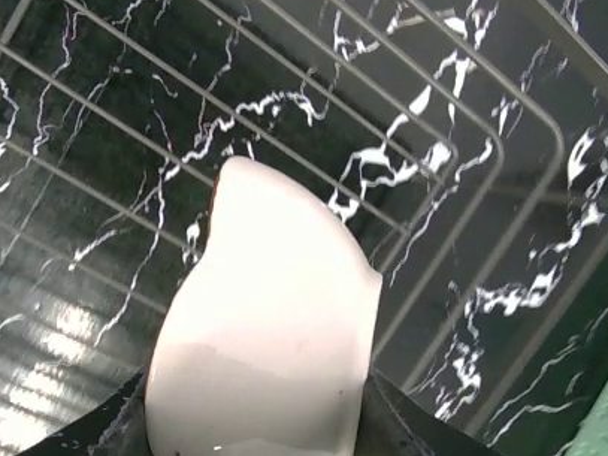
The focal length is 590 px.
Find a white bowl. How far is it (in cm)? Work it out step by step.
Position in the image: (263, 350)
Edge pixels: (159, 340), (365, 376)
Span in pixels = √((365 − 159)² + (376 − 340)²) = 209 px
Actual span ≈ 4.4 cm
Depth = focal length × actual span ÷ span in pixels = 590 × 4.4 ÷ 209 = 12.4 cm
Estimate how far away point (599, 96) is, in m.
0.316
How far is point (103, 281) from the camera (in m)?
0.280
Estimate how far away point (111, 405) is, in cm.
11.0
